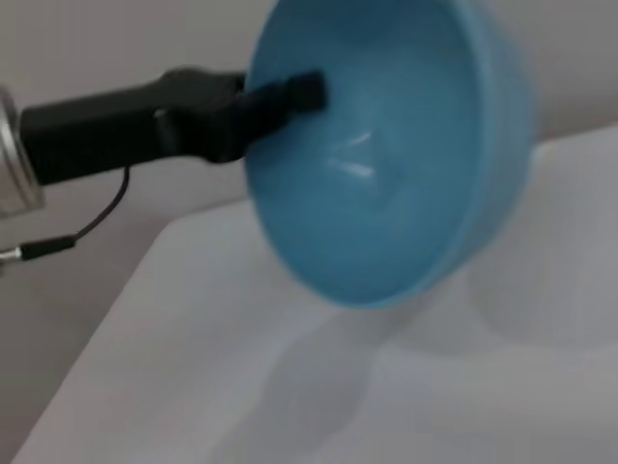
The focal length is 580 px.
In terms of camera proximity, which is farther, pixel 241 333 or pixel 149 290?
pixel 149 290

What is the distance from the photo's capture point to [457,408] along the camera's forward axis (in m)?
0.318

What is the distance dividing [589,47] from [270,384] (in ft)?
1.074

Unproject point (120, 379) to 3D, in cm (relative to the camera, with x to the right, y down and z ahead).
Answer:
(-20.8, 15.5, 62.7)

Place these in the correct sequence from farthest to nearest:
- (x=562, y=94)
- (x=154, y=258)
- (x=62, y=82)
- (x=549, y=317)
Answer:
(x=154, y=258) → (x=62, y=82) → (x=562, y=94) → (x=549, y=317)

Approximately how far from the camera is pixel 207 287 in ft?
2.078

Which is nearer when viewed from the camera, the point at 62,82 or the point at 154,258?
the point at 62,82

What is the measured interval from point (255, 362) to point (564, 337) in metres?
0.253

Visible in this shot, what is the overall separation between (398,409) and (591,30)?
27.5cm

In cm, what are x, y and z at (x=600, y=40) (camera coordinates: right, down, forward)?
(18.9, -12.8, 39.1)

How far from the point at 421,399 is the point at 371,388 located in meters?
0.042

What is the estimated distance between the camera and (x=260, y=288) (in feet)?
1.818

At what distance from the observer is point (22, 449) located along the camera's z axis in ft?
2.245

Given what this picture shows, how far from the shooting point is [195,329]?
588 millimetres

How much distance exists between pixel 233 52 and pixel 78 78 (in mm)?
182

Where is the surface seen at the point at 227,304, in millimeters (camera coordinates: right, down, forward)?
(-87, 71, 576)

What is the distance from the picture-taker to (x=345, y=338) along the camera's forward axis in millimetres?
421

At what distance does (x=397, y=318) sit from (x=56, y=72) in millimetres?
425

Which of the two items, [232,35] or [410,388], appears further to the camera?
[232,35]

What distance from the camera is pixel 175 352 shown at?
58.4 centimetres

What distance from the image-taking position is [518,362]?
31.2 cm

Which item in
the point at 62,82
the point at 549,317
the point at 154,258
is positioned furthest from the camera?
the point at 154,258

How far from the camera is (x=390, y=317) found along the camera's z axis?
40.3cm
